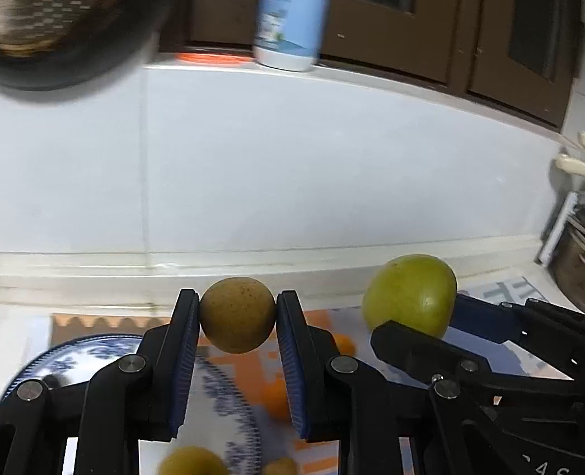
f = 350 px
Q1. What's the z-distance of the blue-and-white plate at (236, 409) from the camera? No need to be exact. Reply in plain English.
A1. The depth is 0.25 m.

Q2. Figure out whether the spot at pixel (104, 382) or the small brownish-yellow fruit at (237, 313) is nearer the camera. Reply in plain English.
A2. the spot at pixel (104, 382)

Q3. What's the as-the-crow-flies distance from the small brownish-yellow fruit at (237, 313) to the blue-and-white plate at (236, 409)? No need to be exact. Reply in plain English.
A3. approx 0.19 m

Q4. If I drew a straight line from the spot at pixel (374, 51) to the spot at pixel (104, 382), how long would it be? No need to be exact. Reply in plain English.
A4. I'd say 0.40 m.

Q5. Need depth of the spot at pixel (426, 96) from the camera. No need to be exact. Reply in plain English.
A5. About 0.34 m.

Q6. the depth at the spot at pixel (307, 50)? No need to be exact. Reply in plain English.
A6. Its depth is about 0.27 m.

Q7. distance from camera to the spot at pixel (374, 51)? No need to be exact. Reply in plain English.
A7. The depth is 0.35 m.

